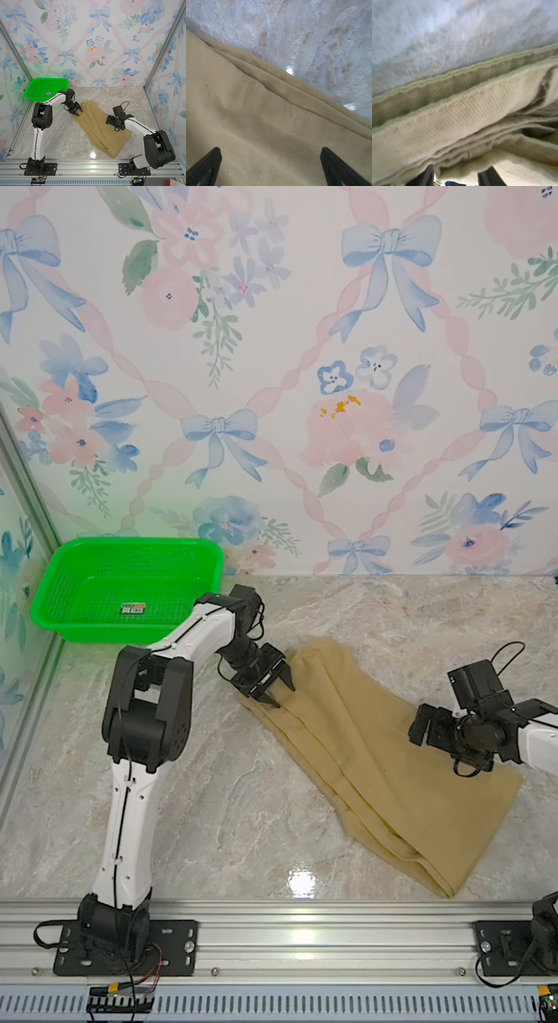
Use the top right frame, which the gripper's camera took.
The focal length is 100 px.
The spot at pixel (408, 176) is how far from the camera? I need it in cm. 6.1 centimeters, roughly.
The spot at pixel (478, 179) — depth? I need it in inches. Roughly 3.1 inches from the viewpoint.
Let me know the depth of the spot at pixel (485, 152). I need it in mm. Approximately 78 millimeters.
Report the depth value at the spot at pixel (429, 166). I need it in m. Maybe 0.072 meters.
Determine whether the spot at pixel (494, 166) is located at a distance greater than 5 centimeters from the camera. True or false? True
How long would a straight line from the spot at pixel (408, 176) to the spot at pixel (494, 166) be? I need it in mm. About 59 millimeters, straight-line.
